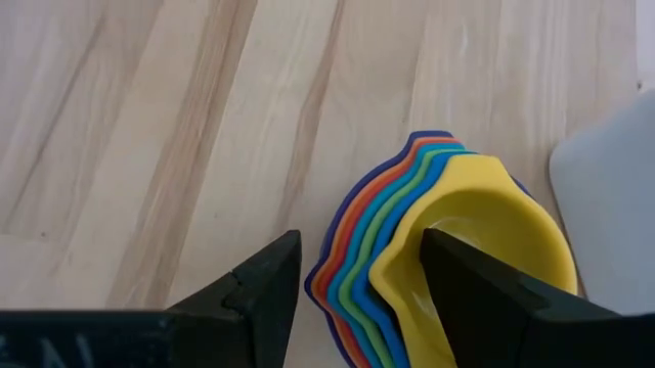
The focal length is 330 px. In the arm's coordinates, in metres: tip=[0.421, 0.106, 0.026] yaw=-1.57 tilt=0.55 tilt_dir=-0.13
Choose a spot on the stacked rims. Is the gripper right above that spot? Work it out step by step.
Stacked rims: at (343, 281)
Going straight down, the gripper lands at: (361, 241)
Gap right in the image ≈ -0.007 m
Gap up in the image ≈ -0.012 m
Image right, in the arm's axes = (cos(yaw), sin(yaw)) = (cos(-1.57), sin(-1.57)) = (0.001, -1.000)
Image up, in the arm's axes = (-sin(yaw), cos(yaw)) = (1.000, 0.001)
Move = gap right · image right + gap up · image up = -0.007 · (0.001, -1.000) + (-0.012) · (1.000, 0.001) = (-0.012, 0.007) m
Goal = tip + move = (0.421, 0.106) + (-0.012, 0.007) = (0.409, 0.113) m
Distance to move = √((-0.012)² + 0.007²) = 0.014 m
Lined up (within 0.02 m)? 0.014 < 0.02, so yes
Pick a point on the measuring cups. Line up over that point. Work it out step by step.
Measuring cups: at (493, 223)
Going straight down, the gripper lands at: (361, 241)
Gap right in the image ≈ 0.044 m
Gap up in the image ≈ 0.007 m
Image right, in the arm's axes = (cos(yaw), sin(yaw)) = (cos(-1.57), sin(-1.57)) = (0.001, -1.000)
Image up, in the arm's axes = (-sin(yaw), cos(yaw)) = (1.000, 0.001)
Move = gap right · image right + gap up · image up = 0.044 · (0.001, -1.000) + 0.007 · (1.000, 0.001) = (0.007, -0.044) m
Goal = tip + move = (0.421, 0.106) + (0.007, -0.044) = (0.428, 0.062) m
Distance to move = √(0.007² + (-0.044)²) = 0.045 m
Lined up already (within 0.02 m)? 0.045 ≥ 0.02, so no
